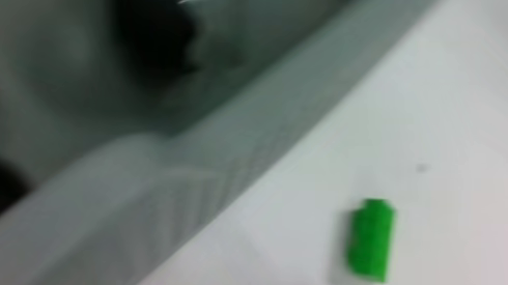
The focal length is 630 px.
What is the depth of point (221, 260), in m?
0.270
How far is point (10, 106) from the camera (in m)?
0.286
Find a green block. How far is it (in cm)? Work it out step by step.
Location: (368, 251)
Edge pixels: (365, 278), (375, 199)
Size in pixels = √((375 − 365)² + (278 − 199)²) = 80 px
Physical size ≈ 3.3 cm
Depth = focal length × physical size ÷ size in pixels = 630 × 3.3 ÷ 80 = 26.0 cm
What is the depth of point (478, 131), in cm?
30.0
